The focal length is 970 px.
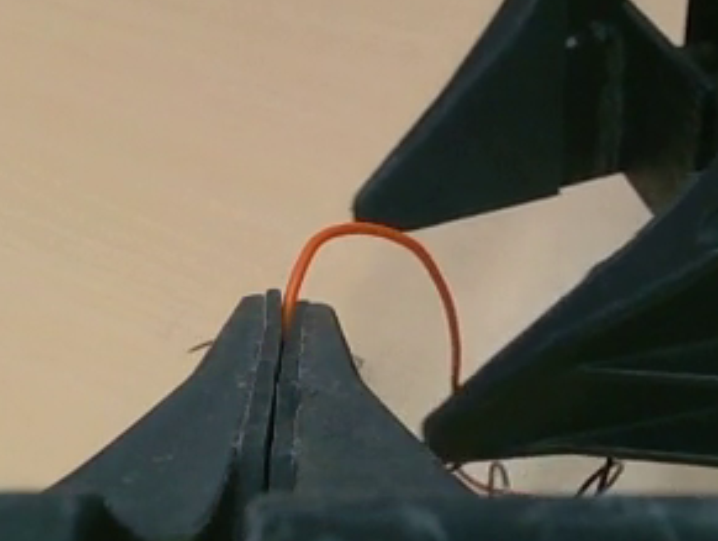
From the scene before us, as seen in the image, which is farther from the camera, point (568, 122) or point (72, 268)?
point (72, 268)

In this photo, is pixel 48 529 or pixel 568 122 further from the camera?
pixel 568 122

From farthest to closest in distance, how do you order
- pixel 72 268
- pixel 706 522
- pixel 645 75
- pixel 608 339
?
1. pixel 72 268
2. pixel 645 75
3. pixel 608 339
4. pixel 706 522

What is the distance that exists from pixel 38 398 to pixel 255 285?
0.109 meters

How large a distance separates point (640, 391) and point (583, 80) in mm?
93

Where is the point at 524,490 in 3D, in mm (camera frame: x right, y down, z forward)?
(63, 83, 375)

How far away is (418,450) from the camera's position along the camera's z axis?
0.288 ft

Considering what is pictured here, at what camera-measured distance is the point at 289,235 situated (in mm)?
453

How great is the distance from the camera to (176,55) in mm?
527

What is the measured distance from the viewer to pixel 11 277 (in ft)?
1.538

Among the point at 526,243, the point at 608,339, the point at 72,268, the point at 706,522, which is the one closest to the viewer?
the point at 706,522

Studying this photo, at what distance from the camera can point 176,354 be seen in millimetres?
431

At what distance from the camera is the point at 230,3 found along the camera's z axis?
1.774 feet

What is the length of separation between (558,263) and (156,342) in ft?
0.597

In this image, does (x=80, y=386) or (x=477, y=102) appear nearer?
(x=477, y=102)

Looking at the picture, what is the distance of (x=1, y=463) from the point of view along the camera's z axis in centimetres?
41.9

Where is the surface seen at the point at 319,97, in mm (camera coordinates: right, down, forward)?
(-21, -89, 493)

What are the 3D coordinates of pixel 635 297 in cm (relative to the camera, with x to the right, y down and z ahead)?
(5.1, 0.5, 18.0)

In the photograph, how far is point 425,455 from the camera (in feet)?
0.287

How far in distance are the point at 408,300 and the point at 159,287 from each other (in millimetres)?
118

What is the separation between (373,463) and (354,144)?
0.398 m

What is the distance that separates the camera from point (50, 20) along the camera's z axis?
561mm
